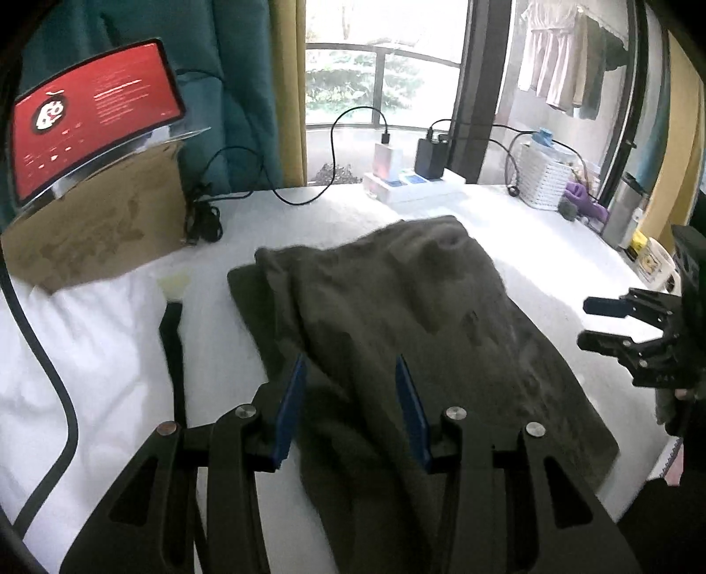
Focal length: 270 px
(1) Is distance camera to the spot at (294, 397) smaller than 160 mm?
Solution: Yes
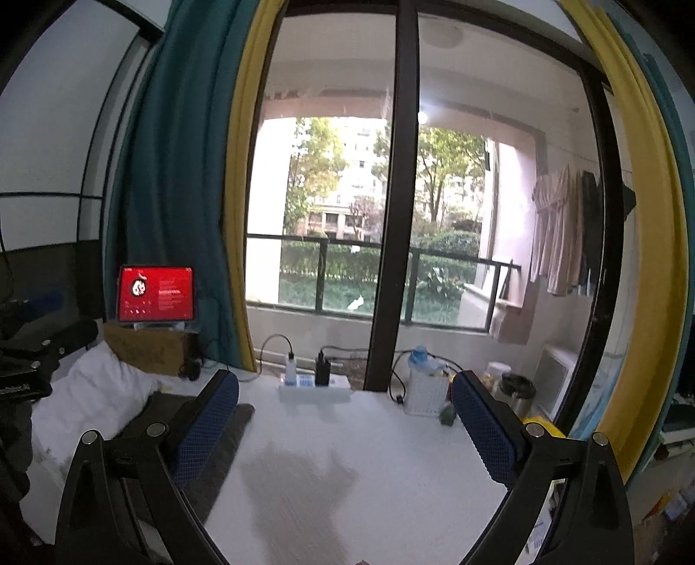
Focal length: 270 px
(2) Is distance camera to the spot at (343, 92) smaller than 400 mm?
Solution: No
